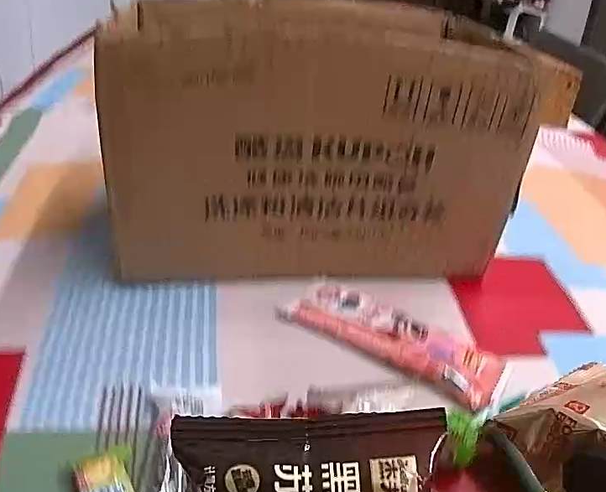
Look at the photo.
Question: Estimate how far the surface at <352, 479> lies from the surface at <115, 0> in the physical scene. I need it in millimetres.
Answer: about 2103 millimeters

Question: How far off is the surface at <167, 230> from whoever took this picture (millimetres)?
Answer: about 275 millimeters

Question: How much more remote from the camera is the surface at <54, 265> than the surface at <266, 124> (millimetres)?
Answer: about 64 millimeters

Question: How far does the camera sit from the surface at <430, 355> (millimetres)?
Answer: about 255 millimeters

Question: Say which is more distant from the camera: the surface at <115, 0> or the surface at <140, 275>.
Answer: the surface at <115, 0>

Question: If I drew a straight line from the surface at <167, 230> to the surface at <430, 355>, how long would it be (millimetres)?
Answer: about 154 millimeters

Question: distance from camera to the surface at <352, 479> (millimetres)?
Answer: about 101 millimeters

